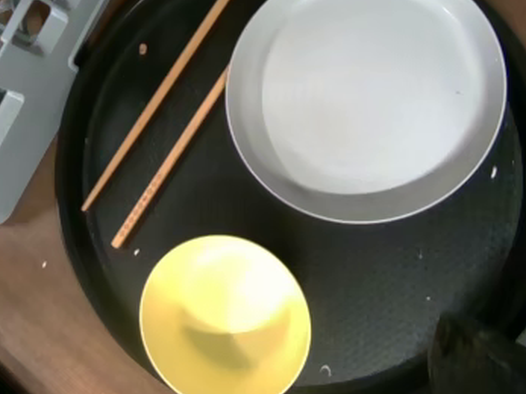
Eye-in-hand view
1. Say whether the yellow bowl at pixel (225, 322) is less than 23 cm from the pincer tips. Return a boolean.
False
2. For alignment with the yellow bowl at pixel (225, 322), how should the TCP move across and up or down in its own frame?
Right: 2.4 cm; down: 20.5 cm
